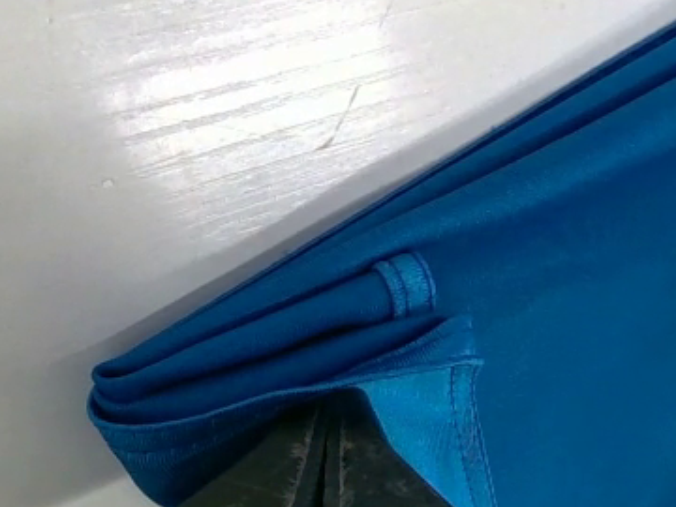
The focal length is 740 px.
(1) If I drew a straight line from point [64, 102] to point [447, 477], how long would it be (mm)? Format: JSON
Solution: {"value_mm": 120}
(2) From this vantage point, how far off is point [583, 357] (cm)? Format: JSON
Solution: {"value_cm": 18.5}
